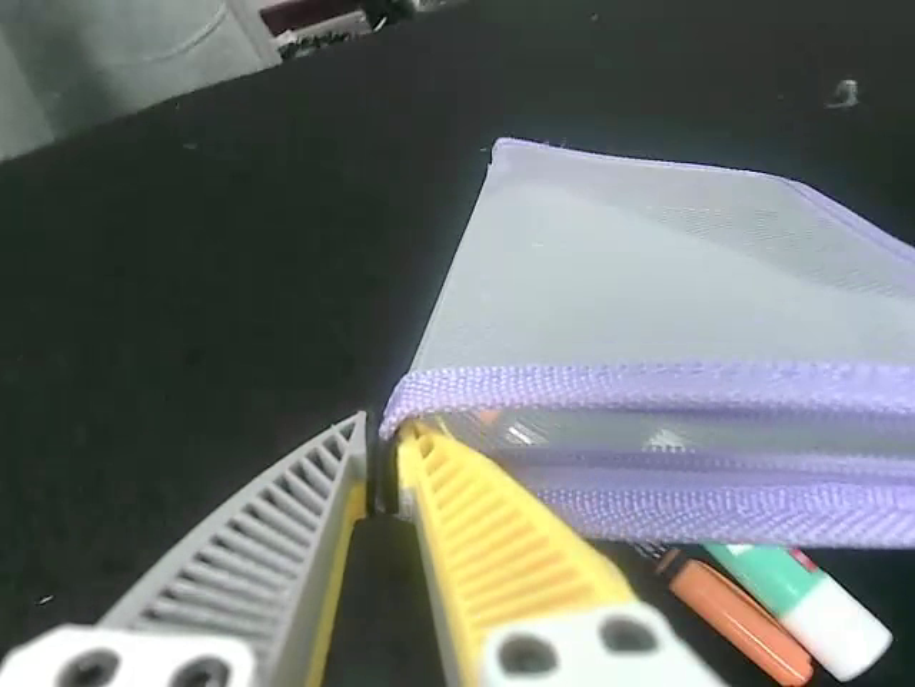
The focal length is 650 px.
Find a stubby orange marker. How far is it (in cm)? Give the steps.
Position in the image: (728, 623)
Endpoints: (712, 624), (741, 590)
Apparent size = √((741 − 712)² + (624 − 590)²) = 45 px
Physical size ≈ 1.3 cm
Depth = focal length × physical size ÷ apparent size = 650 × 1.3 ÷ 45 = 18.8 cm
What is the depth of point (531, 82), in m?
0.358
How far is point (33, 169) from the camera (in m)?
0.343
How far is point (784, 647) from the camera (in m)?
0.186
